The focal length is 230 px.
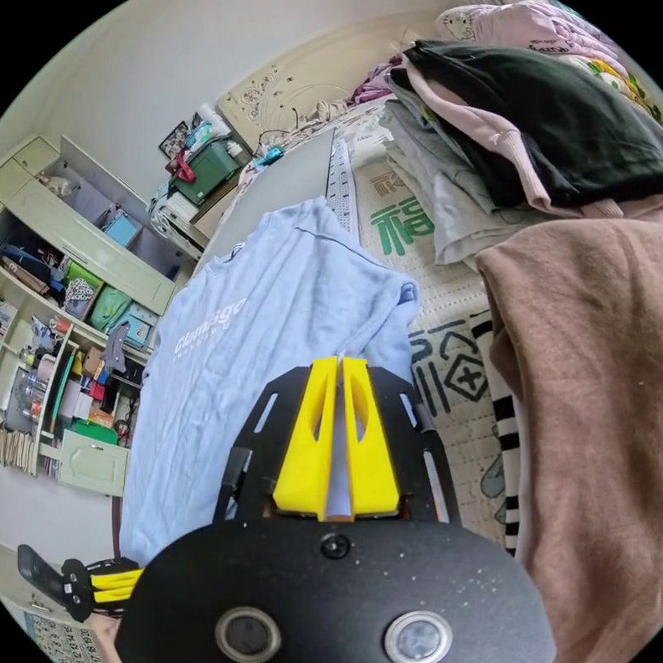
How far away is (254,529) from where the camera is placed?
42 millimetres

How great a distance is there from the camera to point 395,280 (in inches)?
8.63

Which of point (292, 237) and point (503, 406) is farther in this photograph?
point (292, 237)

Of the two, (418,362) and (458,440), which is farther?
(418,362)

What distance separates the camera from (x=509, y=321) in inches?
3.92

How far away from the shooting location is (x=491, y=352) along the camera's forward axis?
0.415 feet

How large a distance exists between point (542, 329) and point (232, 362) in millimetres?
320

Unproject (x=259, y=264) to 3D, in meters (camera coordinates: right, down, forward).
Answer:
(-0.134, -0.126, 0.423)

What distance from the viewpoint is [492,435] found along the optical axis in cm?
13.6

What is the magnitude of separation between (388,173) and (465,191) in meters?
0.245

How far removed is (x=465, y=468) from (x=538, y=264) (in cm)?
14.3

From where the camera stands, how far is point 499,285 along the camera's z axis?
10.7 cm

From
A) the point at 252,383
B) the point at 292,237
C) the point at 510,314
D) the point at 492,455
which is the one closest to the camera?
the point at 510,314

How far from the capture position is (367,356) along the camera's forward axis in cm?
20.0

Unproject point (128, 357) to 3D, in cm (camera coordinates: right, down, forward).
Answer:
(-187.5, 16.8, 169.4)

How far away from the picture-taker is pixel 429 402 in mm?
175

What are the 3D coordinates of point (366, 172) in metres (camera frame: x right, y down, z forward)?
(0.071, -0.342, 0.445)

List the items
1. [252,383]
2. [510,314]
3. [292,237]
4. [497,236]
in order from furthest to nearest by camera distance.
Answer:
[292,237]
[252,383]
[497,236]
[510,314]

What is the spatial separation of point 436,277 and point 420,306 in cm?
3.9

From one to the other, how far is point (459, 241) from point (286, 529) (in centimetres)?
24.9

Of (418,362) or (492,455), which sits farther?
(418,362)

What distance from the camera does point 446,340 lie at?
192 mm

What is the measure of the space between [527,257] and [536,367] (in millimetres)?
60
